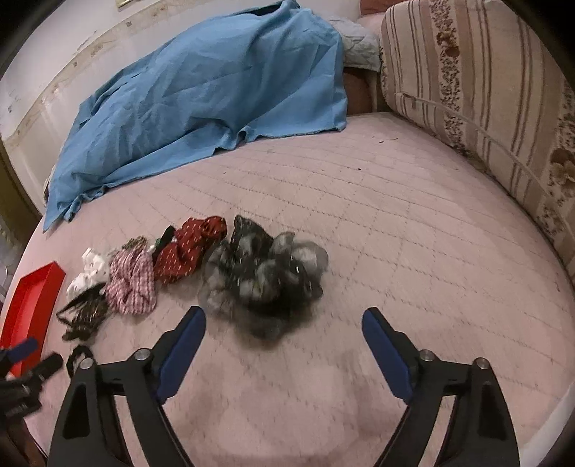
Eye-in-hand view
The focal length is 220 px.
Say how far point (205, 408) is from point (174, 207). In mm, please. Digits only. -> 280
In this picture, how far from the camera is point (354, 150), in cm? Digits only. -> 32.9
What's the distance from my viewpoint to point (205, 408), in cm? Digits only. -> 12.2
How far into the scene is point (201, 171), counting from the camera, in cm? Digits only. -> 37.0
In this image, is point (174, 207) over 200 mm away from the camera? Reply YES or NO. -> YES
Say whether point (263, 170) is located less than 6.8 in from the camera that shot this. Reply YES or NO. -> NO
